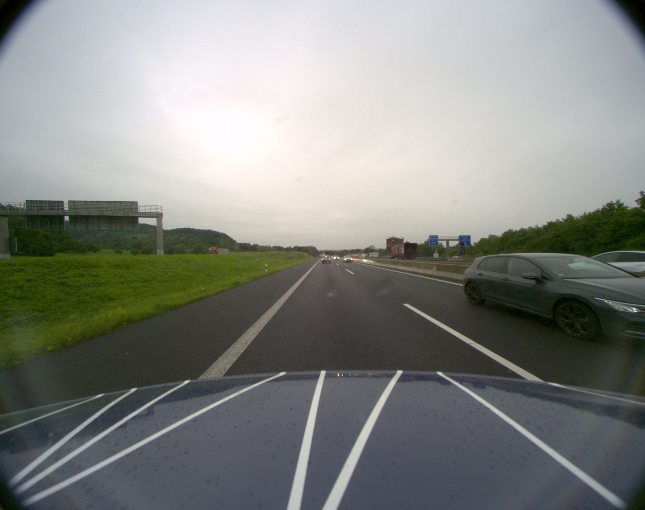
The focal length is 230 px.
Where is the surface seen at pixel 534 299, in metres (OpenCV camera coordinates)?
(4.26, 0.85, 4.58)

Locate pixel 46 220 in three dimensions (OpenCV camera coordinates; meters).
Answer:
(-38.71, -5.17, 31.66)

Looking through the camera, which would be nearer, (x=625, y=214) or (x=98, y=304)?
(x=98, y=304)

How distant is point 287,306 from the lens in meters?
7.67

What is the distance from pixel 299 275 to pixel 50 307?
13.9 m

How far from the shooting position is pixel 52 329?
6.02 metres

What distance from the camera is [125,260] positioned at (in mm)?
16644

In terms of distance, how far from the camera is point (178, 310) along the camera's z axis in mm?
7577

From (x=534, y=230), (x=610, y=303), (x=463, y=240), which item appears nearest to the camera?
(x=610, y=303)

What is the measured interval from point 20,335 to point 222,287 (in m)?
7.04

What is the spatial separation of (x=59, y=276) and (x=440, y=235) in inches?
3371

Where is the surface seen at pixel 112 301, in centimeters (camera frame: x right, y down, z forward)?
(-854, 176, 916)

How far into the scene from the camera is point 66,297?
8.47 m

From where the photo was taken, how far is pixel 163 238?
32.4 metres

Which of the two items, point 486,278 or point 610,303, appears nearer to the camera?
point 610,303

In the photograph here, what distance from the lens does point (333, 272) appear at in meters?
21.2

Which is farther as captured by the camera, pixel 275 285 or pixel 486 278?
pixel 275 285

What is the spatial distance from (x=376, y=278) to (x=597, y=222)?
204 ft

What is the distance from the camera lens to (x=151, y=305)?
8.14 metres

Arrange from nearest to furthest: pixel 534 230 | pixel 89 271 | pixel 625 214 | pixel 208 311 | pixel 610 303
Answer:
pixel 610 303
pixel 208 311
pixel 89 271
pixel 625 214
pixel 534 230

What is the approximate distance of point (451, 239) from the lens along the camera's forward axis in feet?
253

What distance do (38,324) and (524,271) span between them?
45.0 ft

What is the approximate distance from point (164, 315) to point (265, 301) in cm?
315
